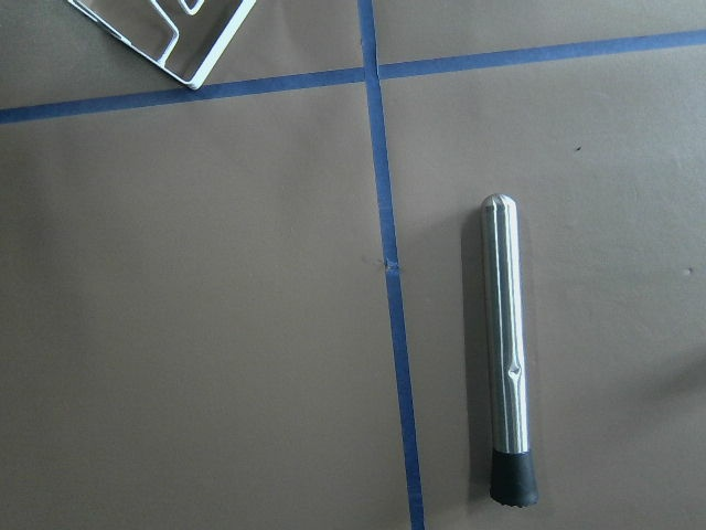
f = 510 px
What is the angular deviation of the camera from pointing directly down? 3 deg
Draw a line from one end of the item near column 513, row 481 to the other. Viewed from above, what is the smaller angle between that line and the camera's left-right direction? 88 deg
